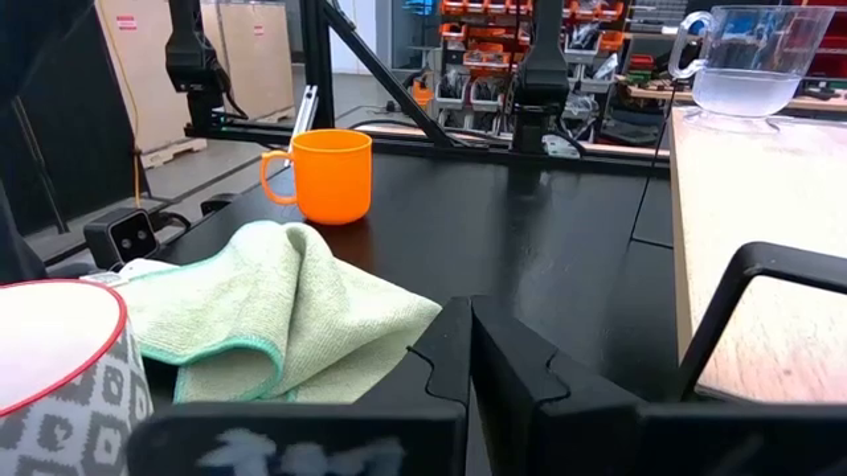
Operator: Compute the lateral displacement of the orange mug at pixel (328, 172) from the center of the fingertips. (Unit: cm)
Robot: Left 11.2 centimeters
Operator: Compute the distance along the gripper's forward axis from the finger tips to the orange mug at pixel (328, 172). (Unit: cm)
Robot: Approximately 34.7 centimeters
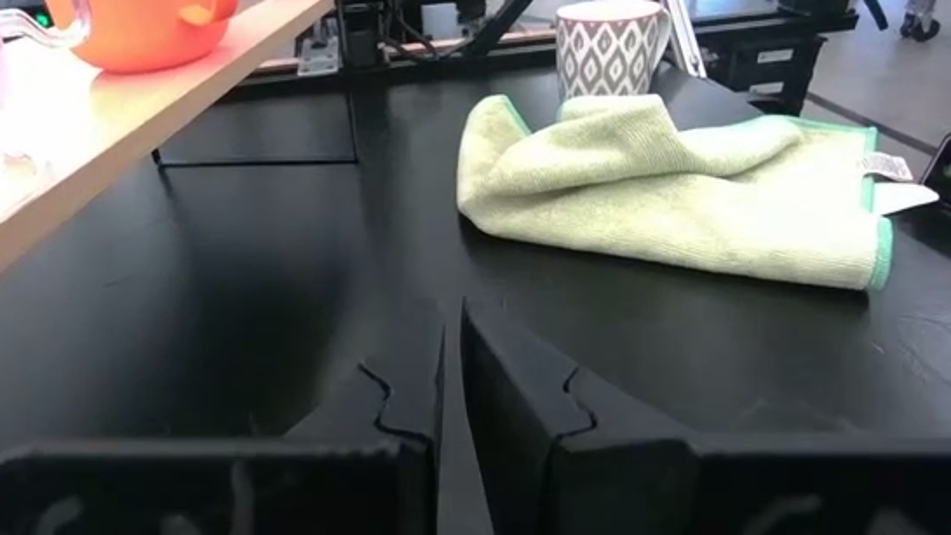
Operator: Compute the lateral displacement of the green cloth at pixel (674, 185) from the center of the fingertips. (Unit: cm)
Robot: Right 16.6 centimeters
Operator: Compute the distance along the gripper's forward axis from the finger tips to the green cloth. (Unit: cm)
Robot: Approximately 25.3 centimeters
